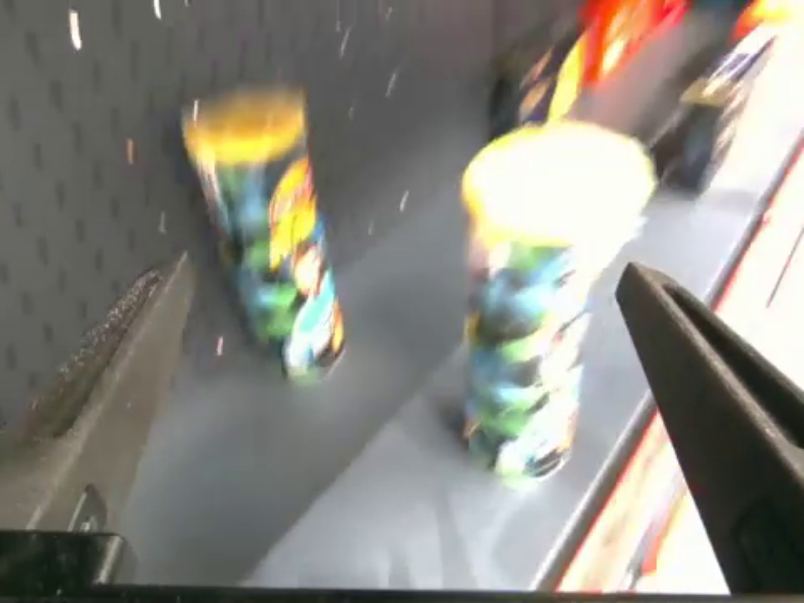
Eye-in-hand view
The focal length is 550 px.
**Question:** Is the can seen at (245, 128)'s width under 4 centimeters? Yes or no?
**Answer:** no

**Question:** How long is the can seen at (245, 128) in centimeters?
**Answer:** 21.5

